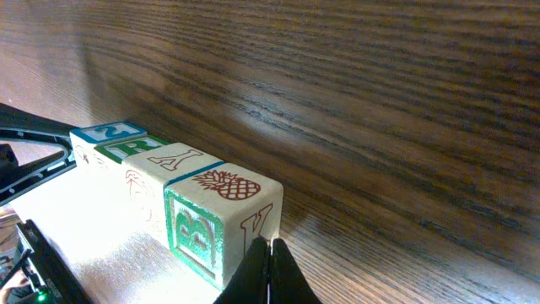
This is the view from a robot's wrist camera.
how far till the fingertips are even with the green-faced block at (116, 151)
A) 0.04 m
B) 0.08 m
A

How far across, left or right, is the green-faced block at (116, 151) from the jaws?
A) left: 0.07 m
B) right: 0.07 m
A

vertical gripper-frame offset to the green-faced block at (116, 151) (m)? No need to be exact.
up: 0.02 m

